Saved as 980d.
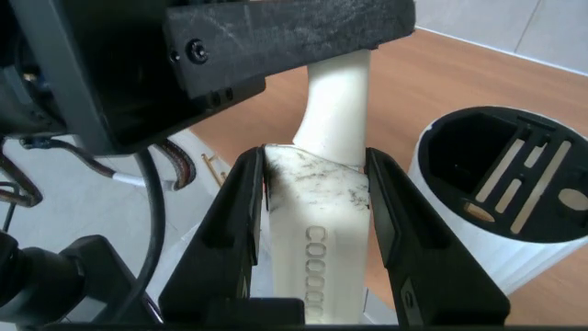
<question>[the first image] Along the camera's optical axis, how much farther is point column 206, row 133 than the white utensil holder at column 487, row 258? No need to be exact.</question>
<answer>Roughly 17 inches.</answer>
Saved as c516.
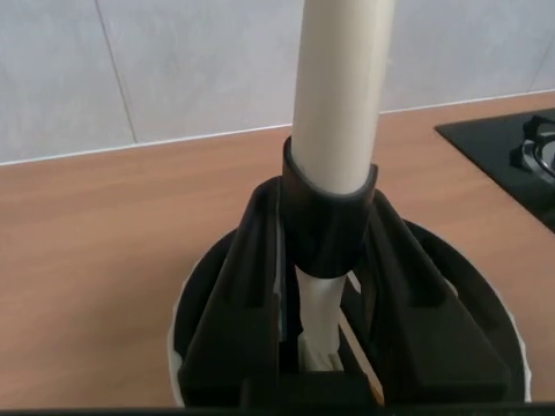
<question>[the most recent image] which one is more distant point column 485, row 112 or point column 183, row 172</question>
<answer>Point column 485, row 112.</answer>
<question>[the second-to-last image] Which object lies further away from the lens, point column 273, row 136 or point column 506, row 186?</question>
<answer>Point column 273, row 136.</answer>
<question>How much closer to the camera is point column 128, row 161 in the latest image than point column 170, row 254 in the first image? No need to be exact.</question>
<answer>29 inches.</answer>
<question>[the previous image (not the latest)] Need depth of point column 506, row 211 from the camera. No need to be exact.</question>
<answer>Roughly 9 inches.</answer>
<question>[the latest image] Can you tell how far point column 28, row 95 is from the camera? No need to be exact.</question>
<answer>Roughly 21 inches.</answer>
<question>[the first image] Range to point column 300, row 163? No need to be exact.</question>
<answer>Roughly 5 inches.</answer>
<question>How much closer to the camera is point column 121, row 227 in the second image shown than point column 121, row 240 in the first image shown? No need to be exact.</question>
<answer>27 inches.</answer>
